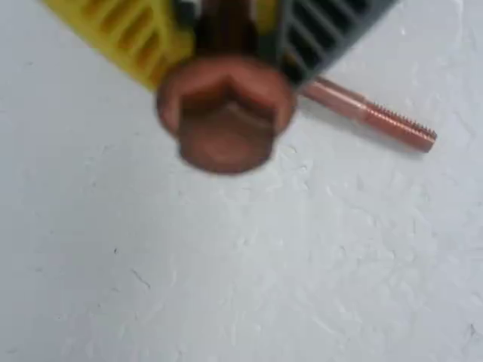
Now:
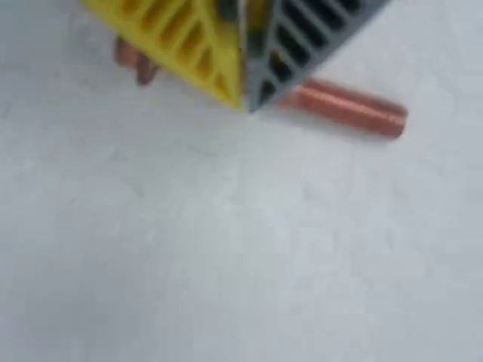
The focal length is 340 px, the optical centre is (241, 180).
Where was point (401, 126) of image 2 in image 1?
moved
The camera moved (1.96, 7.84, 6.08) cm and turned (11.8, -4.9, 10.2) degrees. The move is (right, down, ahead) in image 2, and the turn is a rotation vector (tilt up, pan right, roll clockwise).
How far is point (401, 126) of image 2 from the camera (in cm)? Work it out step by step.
Match in image 1: it moved, so can't triangulate
Depth by eye ≈ 16.7 cm
